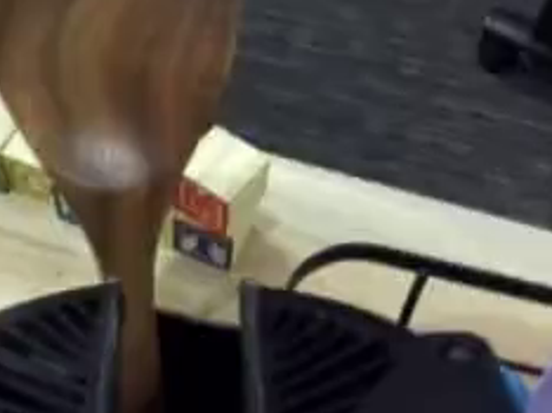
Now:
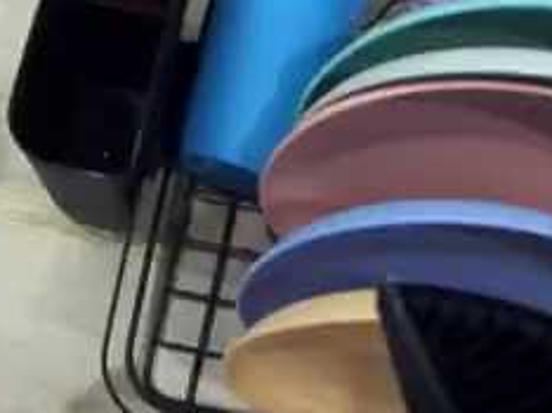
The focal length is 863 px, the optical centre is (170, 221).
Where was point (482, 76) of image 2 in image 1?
out of view
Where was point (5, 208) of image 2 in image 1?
out of view
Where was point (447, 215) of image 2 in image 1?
out of view
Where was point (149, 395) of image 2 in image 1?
out of view
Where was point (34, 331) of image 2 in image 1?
out of view
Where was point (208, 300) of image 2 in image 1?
out of view
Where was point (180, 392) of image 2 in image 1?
out of view
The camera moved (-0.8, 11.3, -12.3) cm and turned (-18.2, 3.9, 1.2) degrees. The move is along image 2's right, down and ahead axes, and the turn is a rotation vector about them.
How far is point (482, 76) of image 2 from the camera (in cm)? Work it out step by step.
Same point in image 1: out of view, so can't triangulate
Depth ≈ 30.0 cm
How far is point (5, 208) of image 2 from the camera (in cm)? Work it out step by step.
Same point in image 1: out of view, so can't triangulate
Depth ≈ 45.6 cm
